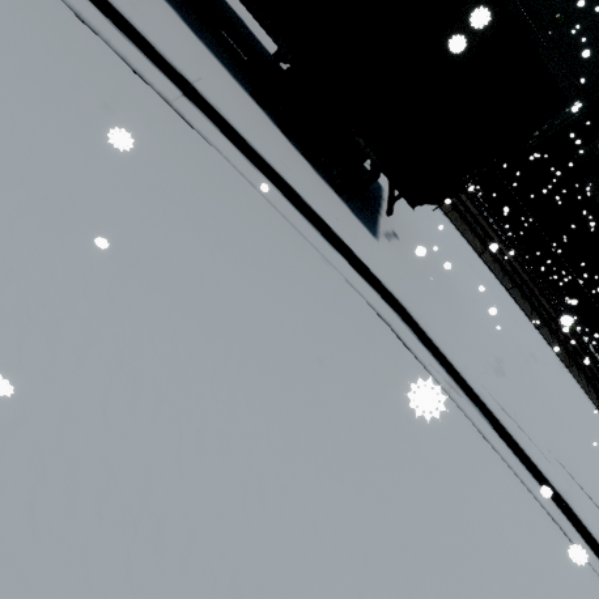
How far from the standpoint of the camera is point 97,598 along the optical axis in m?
2.36

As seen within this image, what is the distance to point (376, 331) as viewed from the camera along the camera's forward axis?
6.22 m

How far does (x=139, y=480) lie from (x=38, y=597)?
695 millimetres

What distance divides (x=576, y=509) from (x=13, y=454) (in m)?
9.01

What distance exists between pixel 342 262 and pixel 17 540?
4.94 metres

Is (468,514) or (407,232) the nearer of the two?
(468,514)

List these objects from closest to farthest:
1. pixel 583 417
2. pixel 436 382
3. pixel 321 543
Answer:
pixel 321 543, pixel 436 382, pixel 583 417

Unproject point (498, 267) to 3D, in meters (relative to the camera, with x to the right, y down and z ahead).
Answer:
(7.64, -1.30, 15.94)

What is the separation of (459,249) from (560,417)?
5311 mm

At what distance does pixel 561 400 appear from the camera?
1182cm

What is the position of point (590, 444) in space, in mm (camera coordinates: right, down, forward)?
(7800, 3788, 11669)

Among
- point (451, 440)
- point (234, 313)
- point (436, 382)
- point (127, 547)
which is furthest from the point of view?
point (436, 382)

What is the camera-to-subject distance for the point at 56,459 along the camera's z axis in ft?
8.15

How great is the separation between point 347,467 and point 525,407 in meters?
6.22

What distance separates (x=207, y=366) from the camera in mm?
3584

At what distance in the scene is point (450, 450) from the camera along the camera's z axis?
20.0 ft

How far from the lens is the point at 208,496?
10.1ft

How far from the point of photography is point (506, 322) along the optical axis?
11.9 metres

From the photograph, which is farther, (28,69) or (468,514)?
(468,514)

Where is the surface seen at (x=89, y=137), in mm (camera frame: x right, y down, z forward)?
(-1969, -1528, 3791)

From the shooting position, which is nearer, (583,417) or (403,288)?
(403,288)

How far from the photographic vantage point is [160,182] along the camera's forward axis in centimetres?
424

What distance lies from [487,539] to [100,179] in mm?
6138
